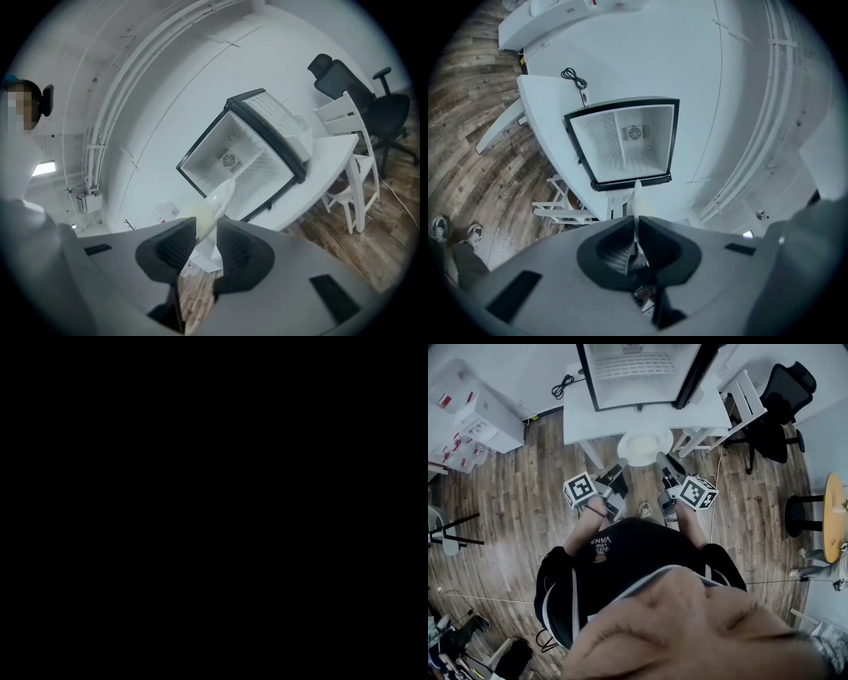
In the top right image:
What's the distance to point [656, 143] from the camera position? -> roughly 64.0 centimetres
Give me the range from the camera to point [693, 225]. -> roughly 244.6 centimetres
Point [608, 158] is how far from the camera? -> roughly 70.4 centimetres
How far does the camera sit from point [612, 149]? -> roughly 67.0 centimetres
What's the depth of point [594, 236] in this frame? -> roughly 6.0 centimetres
